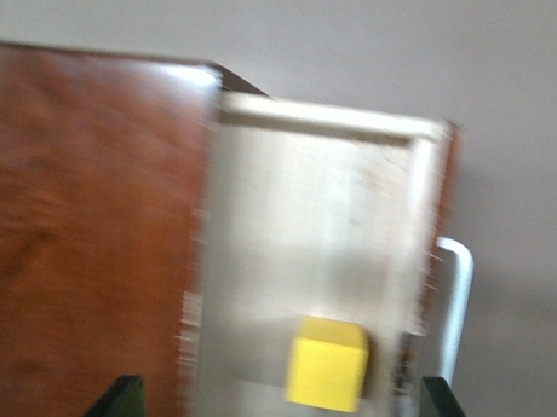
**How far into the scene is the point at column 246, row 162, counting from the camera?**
Around 36.7 cm.

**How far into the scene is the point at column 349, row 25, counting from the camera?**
Around 46.2 cm.

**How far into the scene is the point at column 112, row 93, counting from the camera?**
Around 28.8 cm.

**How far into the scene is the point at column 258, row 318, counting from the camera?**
Around 38.7 cm.

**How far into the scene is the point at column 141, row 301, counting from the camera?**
Around 30.1 cm.

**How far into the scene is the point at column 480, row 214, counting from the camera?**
Around 45.9 cm.

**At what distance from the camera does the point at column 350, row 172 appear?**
It's 36.1 cm away.

